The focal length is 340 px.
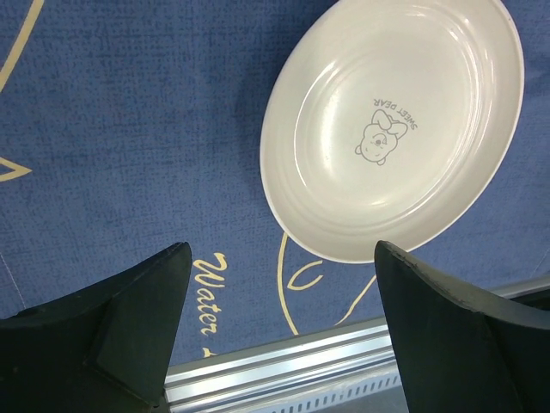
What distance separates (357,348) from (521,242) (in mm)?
217

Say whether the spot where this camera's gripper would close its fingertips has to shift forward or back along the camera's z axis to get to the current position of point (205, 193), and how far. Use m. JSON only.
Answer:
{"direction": "forward", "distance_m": 0.081}

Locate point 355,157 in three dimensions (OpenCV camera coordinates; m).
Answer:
(0.056, -0.036, 0.248)

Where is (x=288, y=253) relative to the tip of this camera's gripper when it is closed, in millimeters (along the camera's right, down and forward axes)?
(6, 19, 128)

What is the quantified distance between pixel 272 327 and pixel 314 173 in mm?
159

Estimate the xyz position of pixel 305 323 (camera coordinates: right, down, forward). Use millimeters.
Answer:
(25, 112, 325)

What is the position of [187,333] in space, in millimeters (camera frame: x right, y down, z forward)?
(-79, 109, 290)

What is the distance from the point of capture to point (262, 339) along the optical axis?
31.8 centimetres

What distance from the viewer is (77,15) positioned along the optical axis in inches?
6.48

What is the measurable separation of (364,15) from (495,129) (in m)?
0.14

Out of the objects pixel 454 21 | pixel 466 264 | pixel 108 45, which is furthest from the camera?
pixel 466 264

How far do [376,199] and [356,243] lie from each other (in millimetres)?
39

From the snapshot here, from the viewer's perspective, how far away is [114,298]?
0.279 ft

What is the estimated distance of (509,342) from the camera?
0.06 m

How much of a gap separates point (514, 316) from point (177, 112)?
18.8cm

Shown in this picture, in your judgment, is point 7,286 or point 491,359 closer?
point 491,359

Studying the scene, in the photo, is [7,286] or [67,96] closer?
[67,96]

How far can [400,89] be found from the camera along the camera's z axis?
231 millimetres

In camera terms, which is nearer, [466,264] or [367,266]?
[367,266]

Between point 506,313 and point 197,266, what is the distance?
22.0cm

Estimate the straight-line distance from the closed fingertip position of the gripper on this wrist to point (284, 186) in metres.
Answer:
0.09

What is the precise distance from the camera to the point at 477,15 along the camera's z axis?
0.675 ft

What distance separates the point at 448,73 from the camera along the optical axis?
234mm

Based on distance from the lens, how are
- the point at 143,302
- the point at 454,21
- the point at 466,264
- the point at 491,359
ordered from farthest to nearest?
1. the point at 466,264
2. the point at 454,21
3. the point at 143,302
4. the point at 491,359

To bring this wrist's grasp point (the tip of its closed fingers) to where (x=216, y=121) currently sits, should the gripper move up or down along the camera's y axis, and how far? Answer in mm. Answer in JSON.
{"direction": "up", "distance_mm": 72}

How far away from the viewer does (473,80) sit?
0.24 m

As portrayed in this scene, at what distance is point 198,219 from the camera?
23.9cm
